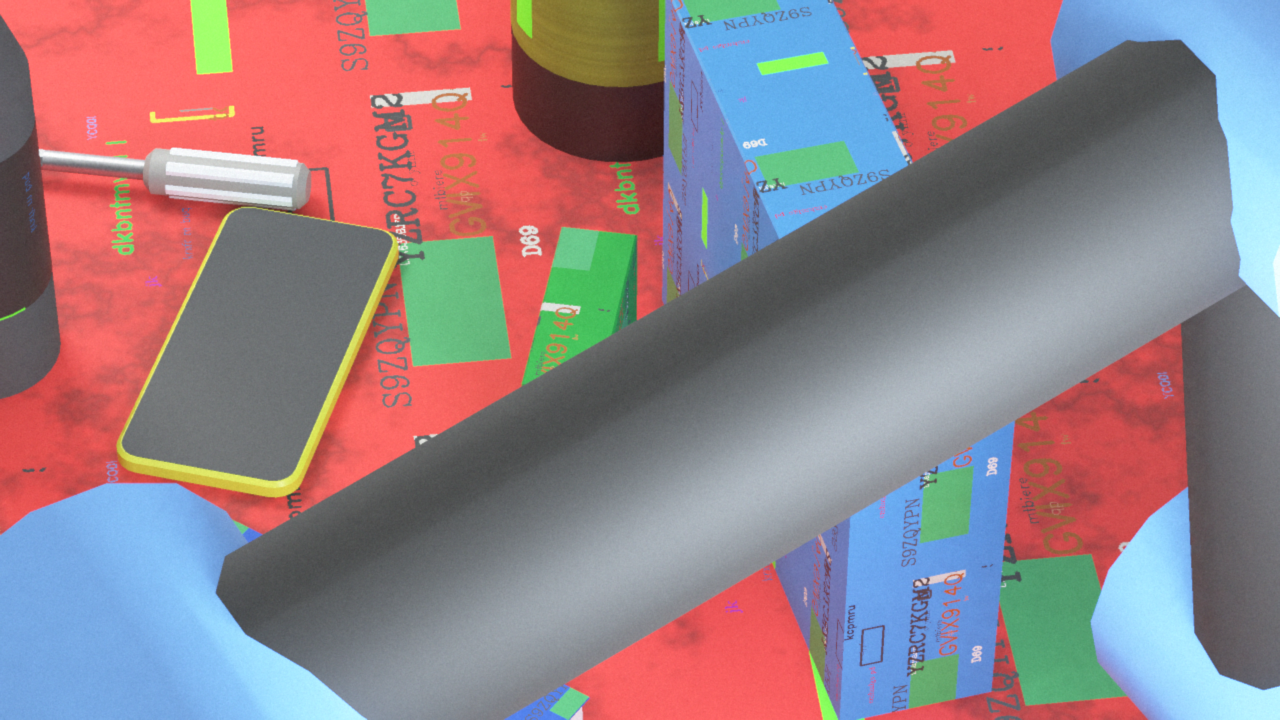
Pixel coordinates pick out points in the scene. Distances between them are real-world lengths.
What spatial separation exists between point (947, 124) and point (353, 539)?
0.779m

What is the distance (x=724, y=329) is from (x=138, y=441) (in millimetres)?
613

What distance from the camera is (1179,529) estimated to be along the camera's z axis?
1.354 meters

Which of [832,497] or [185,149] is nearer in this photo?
[832,497]

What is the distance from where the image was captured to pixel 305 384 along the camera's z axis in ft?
5.670

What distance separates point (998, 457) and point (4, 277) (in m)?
0.396

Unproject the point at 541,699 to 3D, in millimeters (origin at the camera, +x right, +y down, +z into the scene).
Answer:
(-35, 119, 1592)

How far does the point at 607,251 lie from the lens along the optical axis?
5.548 ft

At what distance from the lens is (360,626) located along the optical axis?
3.619 ft

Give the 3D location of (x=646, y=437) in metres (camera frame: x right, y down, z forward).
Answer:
(0.002, 0.019, 1.118)

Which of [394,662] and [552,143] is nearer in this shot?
[394,662]

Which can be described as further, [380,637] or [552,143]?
[552,143]

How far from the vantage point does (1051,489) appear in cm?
170.1

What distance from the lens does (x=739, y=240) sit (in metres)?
1.626

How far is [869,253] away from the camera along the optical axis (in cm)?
113.6

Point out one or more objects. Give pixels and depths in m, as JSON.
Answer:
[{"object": "phone", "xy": [259, 352], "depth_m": 1.741}]

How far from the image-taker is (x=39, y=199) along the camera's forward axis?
1693 millimetres

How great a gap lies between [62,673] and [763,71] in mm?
595
